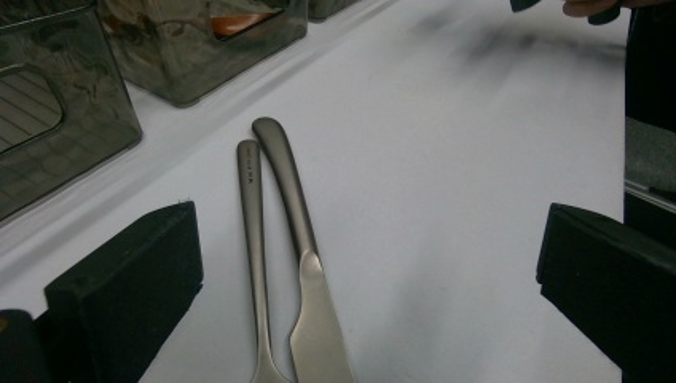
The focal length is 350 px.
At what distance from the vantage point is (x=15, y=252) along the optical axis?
153mm

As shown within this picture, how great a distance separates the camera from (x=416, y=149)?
224 millimetres

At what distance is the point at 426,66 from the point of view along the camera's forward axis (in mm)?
300

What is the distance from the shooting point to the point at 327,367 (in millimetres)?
131

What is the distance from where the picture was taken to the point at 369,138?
0.229 meters

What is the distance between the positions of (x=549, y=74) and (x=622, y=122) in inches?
2.92

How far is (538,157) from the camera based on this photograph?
23.0 centimetres

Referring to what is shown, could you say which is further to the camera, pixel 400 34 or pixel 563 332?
pixel 400 34

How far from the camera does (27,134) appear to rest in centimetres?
19.9

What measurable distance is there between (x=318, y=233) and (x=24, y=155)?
0.139 m

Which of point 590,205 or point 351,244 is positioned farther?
point 590,205

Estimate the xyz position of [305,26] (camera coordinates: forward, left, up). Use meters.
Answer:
(0.307, 0.029, 0.147)

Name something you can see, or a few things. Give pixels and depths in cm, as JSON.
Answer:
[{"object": "metal knife", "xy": [298, 216], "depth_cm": 17.4}, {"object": "metal fork", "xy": [254, 216], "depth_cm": 17.0}]

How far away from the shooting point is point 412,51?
31.7 cm

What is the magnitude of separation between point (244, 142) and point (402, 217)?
0.104 meters

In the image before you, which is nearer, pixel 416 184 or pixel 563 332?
pixel 563 332

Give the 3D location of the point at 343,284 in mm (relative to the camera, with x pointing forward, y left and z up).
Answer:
(156, -2, -42)

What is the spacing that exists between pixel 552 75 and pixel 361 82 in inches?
7.02
